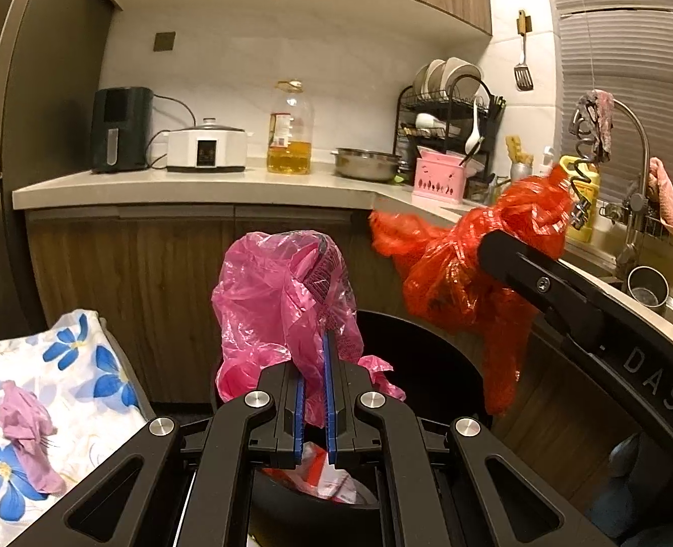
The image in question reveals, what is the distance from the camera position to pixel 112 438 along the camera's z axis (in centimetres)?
18.7

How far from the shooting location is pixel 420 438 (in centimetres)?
6.3

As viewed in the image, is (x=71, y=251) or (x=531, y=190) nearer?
(x=531, y=190)

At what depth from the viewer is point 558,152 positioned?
2.434 feet

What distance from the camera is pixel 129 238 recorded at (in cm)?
60.9

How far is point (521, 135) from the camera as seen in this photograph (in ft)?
2.83

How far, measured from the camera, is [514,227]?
0.361 ft

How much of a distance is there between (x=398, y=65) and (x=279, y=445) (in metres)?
1.50

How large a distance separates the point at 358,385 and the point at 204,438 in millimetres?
46

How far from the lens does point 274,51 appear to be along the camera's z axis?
0.99 metres

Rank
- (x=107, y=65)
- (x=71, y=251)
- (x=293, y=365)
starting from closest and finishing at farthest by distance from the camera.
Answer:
(x=293, y=365) < (x=71, y=251) < (x=107, y=65)

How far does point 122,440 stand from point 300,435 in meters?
0.24

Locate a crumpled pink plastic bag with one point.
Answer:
(278,307)

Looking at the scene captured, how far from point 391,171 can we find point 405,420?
1.12 metres

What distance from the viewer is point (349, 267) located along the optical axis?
82.3 cm

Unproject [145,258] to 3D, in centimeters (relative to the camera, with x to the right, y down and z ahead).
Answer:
(-46.0, -3.3, 64.1)

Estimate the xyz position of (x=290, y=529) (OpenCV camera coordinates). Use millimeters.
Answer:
(-27, 176, 154)

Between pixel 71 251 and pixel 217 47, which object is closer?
pixel 71 251
